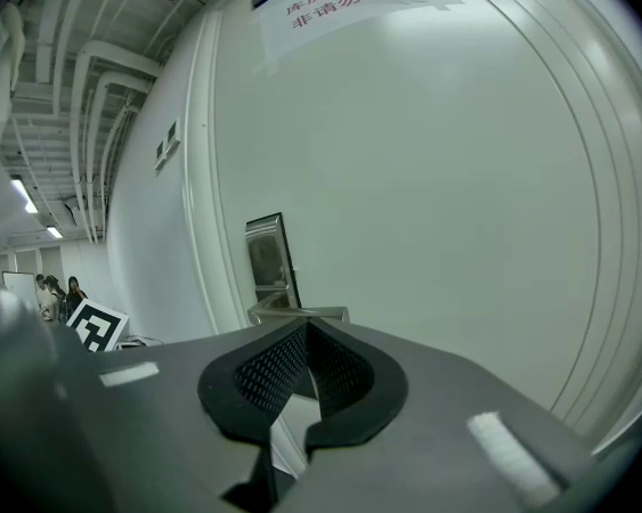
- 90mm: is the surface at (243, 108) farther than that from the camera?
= Yes
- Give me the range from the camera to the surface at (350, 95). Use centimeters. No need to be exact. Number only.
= 15
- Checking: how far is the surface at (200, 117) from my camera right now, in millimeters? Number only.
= 256
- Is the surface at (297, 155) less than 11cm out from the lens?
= No
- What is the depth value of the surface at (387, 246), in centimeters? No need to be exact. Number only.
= 18
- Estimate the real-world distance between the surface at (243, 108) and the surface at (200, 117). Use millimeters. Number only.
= 147
